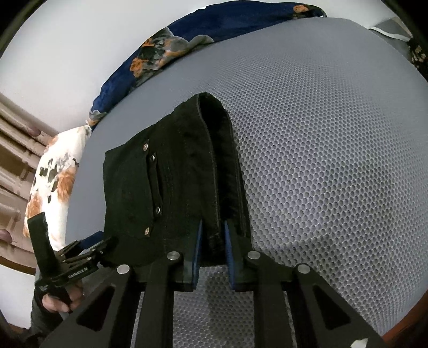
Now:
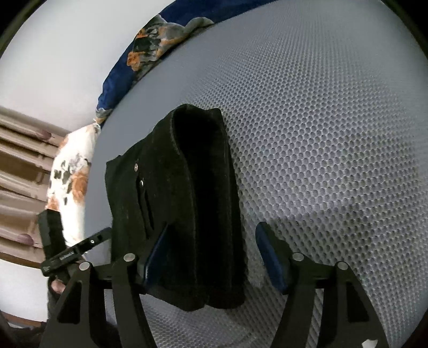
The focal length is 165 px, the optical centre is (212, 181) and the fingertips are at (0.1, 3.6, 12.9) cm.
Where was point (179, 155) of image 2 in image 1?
[204, 126]
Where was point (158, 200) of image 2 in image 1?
[173, 173]
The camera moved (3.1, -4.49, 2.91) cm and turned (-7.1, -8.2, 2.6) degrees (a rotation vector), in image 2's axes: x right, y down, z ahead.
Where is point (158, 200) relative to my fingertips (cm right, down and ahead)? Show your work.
In image 1: (173, 173)
Lens distortion: small
With the camera's turn undone = (173, 173) rotated by (7.1, 8.2, -2.6) degrees = (196, 154)
Disparity in y = 154 - 200 = -46 px
Pixels from centre = 154 - 181 = -27 px
Depth = (focal length × move down - pixels from centre × move ahead) / disparity = (165 × (-4.49) - (-27) × 2.91) / (-46) = (-740.85 - (-78.57)) / (-46) = -662.28 / (-46) = 14.4 cm
Right of the camera ≈ -5.0 cm
Down from the camera ≈ 1.7 cm
Offset = (right, down, depth) - fingertips = (-5.0, 1.7, 14.4) - (0.1, 3.6, 12.9) = (-5.1, -1.9, 1.5) cm
Between the fingers? no
